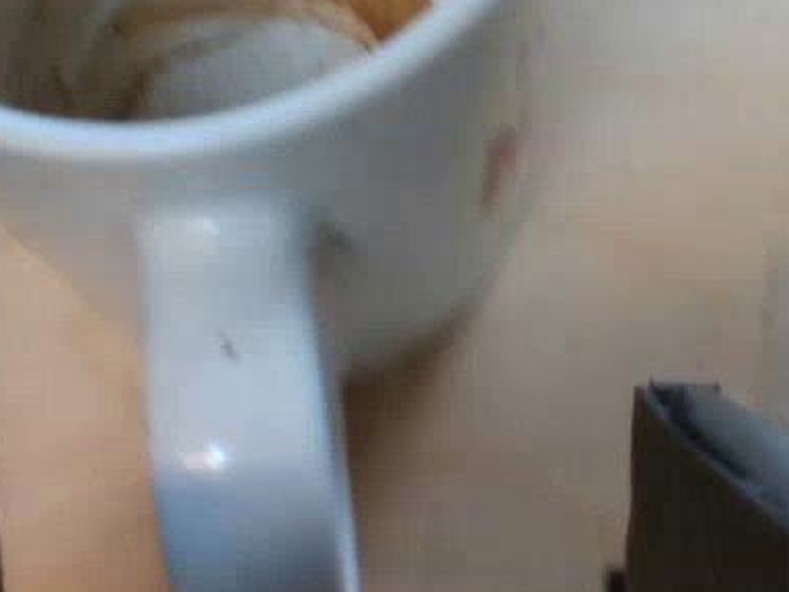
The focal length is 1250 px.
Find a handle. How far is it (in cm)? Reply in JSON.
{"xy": [239, 436], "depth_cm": 10.9}
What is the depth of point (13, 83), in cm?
18.4
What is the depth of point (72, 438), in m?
0.19
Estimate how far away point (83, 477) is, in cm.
19.2
